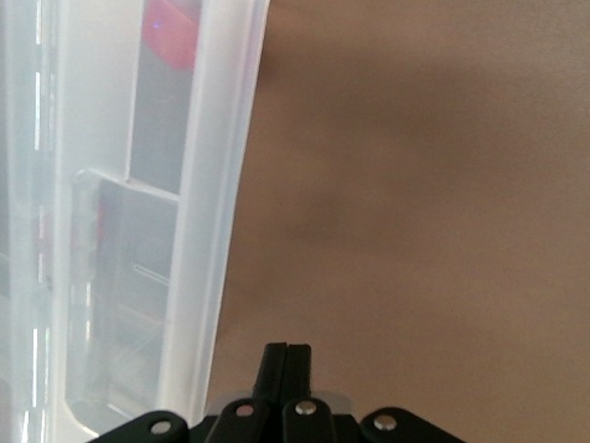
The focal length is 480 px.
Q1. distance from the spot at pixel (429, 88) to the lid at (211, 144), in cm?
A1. 13 centimetres.

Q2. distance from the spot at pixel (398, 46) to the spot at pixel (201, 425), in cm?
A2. 21 centimetres.

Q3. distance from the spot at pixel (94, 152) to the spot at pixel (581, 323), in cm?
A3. 28 centimetres.

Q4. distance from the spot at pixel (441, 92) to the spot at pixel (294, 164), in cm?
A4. 10 centimetres.

